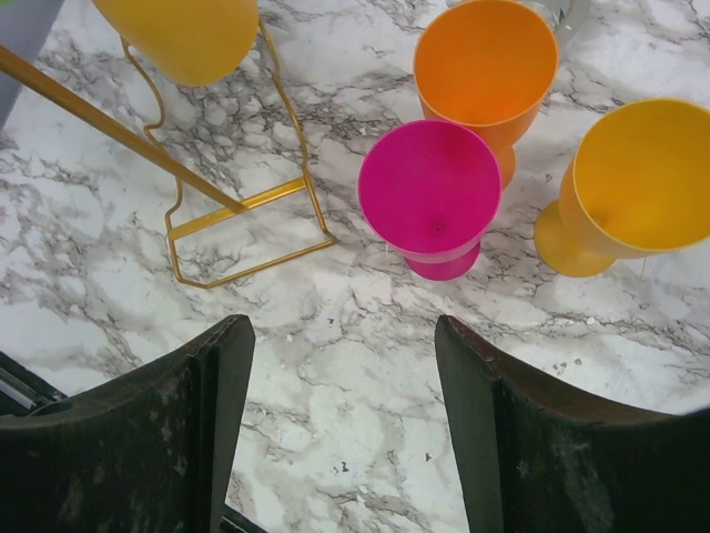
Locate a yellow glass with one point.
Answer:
(637, 171)

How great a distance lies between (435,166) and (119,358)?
15.86 inches

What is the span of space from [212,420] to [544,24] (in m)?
0.272

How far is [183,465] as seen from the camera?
0.091m

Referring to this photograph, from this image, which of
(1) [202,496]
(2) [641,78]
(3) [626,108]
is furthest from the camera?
(2) [641,78]

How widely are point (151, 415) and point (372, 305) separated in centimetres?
34.7

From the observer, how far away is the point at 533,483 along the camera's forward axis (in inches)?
2.57

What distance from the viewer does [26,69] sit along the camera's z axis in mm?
200

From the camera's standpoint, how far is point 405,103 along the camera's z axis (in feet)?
1.446

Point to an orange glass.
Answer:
[485,58]

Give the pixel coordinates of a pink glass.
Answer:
[429, 197]

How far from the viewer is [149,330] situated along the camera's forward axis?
47.5 cm

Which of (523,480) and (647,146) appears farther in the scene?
(647,146)

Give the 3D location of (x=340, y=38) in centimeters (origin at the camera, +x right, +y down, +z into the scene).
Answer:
(-2.0, -25.0, 46.7)

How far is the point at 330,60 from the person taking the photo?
1.530ft

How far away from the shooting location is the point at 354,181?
0.442 m

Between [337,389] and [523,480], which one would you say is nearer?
[523,480]

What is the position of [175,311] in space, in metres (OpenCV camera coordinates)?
(-0.198, 0.045, 0.470)

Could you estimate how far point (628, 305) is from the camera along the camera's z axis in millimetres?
371

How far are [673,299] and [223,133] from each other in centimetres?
47.0
